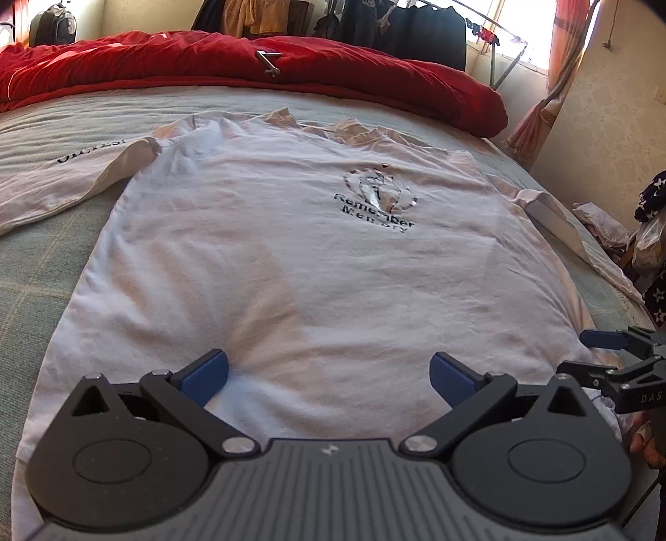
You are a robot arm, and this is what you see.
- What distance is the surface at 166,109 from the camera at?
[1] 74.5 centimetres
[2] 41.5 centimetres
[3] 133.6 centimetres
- [2]
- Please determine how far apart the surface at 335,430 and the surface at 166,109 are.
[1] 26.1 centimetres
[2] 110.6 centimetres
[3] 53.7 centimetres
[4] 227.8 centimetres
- [3]
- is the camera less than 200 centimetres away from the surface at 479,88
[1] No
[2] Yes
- [2]
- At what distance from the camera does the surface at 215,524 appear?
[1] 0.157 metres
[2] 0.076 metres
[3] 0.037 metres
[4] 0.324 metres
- [3]
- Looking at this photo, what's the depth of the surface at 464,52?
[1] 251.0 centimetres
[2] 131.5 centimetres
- [2]
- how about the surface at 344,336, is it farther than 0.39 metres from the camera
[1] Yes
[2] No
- [2]
